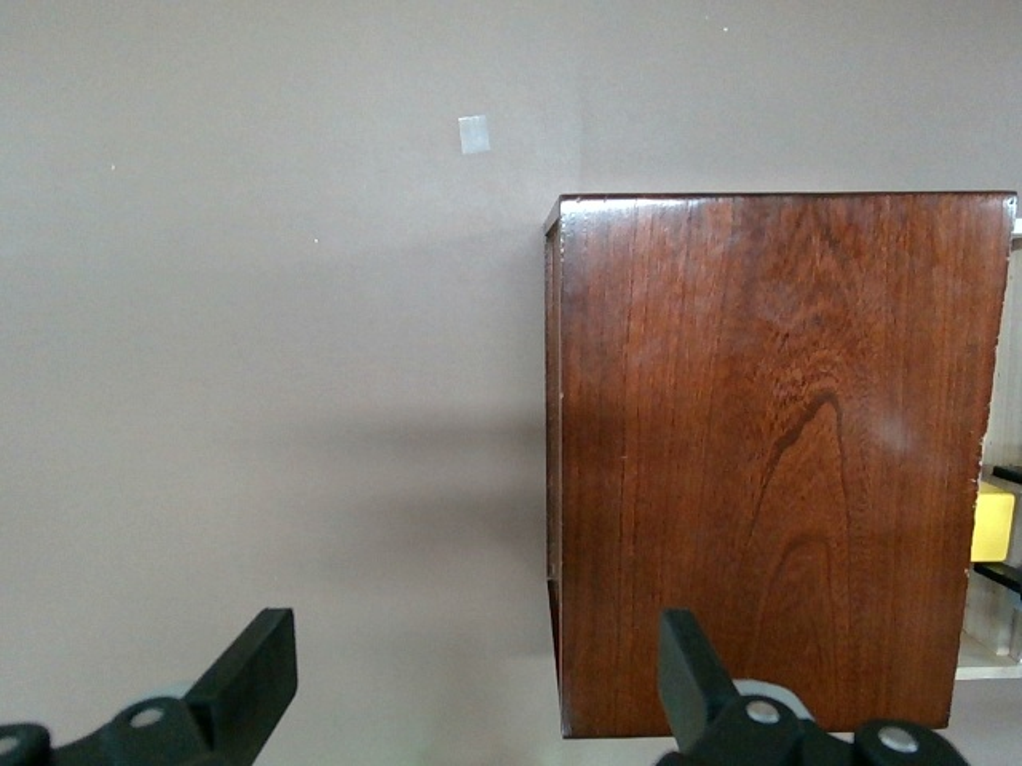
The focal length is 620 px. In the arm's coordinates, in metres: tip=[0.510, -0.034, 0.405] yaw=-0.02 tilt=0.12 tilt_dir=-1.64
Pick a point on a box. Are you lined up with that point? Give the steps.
Box: at (767, 463)
Where the gripper would land: (506, 364)
Error right in the image ≈ 0.159 m
Error up in the image ≈ -0.028 m
Image right, in the arm's axes = (cos(yaw), sin(yaw)) = (cos(-0.02), sin(-0.02)) = (1.000, -0.020)
Image up, in the arm's axes = (-sin(yaw), cos(yaw)) = (0.020, 1.000)
Move = error right × image right + error up × image up = 0.159 × (1.000, -0.020) + (-0.028) × (0.020, 1.000) = (0.158, -0.031) m
Target = tip + move = (0.510, -0.034) + (0.158, -0.031) = (0.668, -0.065) m
Distance to move = √(0.158² + (-0.031)²) = 0.161 m
Lined up (within 0.02 m)? 0.161 ≥ 0.02, so no
